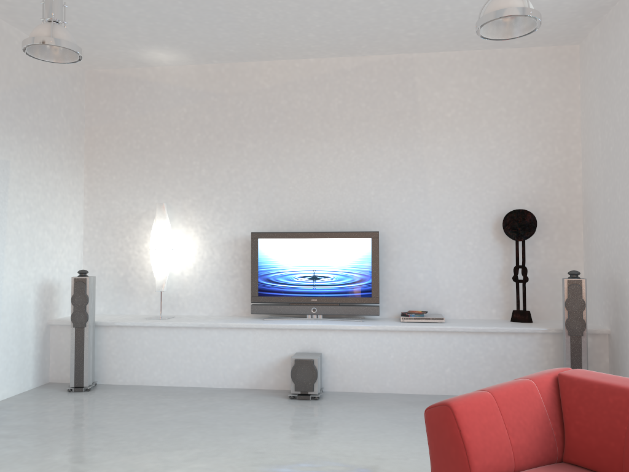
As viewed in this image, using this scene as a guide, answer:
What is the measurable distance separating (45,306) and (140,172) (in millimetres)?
1771

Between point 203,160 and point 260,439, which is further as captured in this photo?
point 203,160

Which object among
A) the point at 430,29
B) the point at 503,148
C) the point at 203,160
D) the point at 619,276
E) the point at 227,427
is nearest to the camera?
the point at 227,427

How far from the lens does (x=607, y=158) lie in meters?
4.95

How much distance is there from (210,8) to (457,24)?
230cm

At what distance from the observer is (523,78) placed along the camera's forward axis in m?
5.73

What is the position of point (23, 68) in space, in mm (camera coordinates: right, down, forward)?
(-2844, -1633, 5316)

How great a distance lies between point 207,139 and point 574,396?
472 centimetres

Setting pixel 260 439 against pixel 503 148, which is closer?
pixel 260 439

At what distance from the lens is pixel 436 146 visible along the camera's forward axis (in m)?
5.83

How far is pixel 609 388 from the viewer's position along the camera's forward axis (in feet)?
8.13

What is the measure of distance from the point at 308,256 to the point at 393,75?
218cm

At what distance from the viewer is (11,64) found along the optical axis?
203 inches

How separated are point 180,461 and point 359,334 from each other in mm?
2253

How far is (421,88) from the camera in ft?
19.3

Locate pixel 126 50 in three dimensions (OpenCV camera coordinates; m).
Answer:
(-2.00, -1.97, 5.80)

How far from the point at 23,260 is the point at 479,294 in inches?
181

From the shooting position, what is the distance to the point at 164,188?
622 cm

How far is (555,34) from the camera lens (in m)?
5.39

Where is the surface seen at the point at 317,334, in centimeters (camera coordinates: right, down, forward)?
(3, 96, 533)

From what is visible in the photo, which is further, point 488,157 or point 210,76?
point 210,76

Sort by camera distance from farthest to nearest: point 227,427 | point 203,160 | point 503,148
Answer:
point 203,160, point 503,148, point 227,427

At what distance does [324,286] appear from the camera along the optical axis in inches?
224
